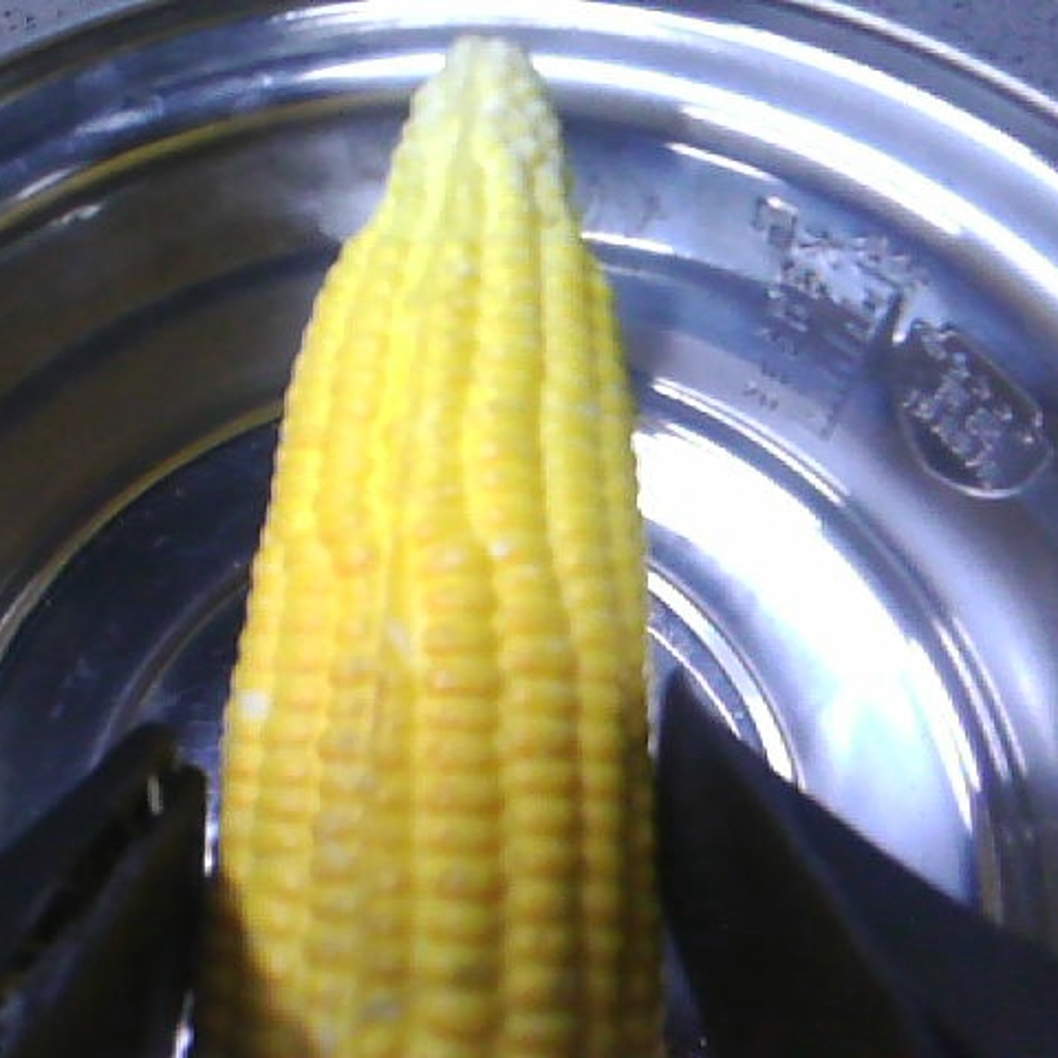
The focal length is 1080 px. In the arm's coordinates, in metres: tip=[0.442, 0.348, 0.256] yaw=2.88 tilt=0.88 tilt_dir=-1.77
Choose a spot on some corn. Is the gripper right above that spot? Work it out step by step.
Corn: at (437, 876)
Where the gripper would land: (431, 801)
Error right in the picture ≈ 0.002 m
Error up in the picture ≈ -0.012 m
Picture right, in the arm's axes = (cos(yaw), sin(yaw)) = (cos(2.88), sin(2.88)) = (-0.966, 0.259)
Picture up, in the arm's axes = (-sin(yaw), cos(yaw)) = (-0.259, -0.966)
Move = error right · picture right + error up · picture up = 0.002 · (-0.966, 0.259) + (-0.012) · (-0.259, -0.966) = (0.001, 0.012) m
Goal = tip + move = (0.442, 0.348) + (0.001, 0.012) = (0.443, 0.360) m
Distance to move = √(0.001² + 0.012²) = 0.012 m
Lined up (within 0.02 m)? 0.012 < 0.02, so yes
